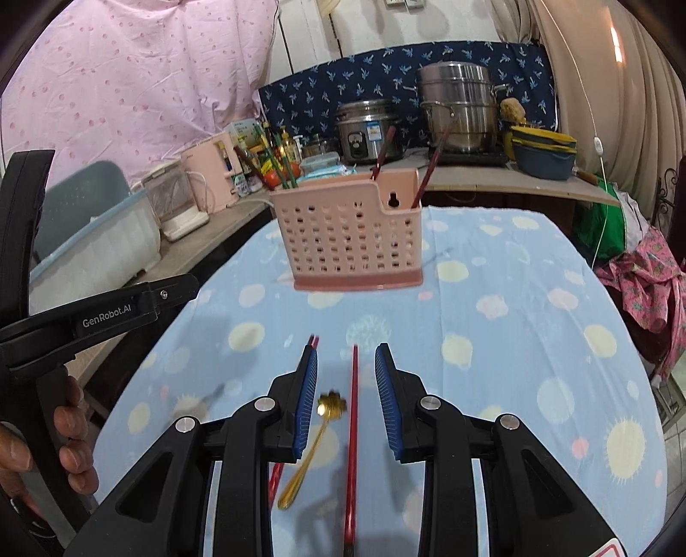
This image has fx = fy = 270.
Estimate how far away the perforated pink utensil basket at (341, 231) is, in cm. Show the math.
Actual size ≈ 17.8 cm
Edge pixels: (282, 238), (421, 226)
Size in pixels = √((421 - 282)² + (238 - 226)²) = 140 px
Depth = focal length · actual size / size in pixels = 270 · 17.8 / 140 = 34.3 cm
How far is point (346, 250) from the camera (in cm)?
33.3
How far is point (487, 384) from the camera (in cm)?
20.9
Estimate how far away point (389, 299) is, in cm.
33.1
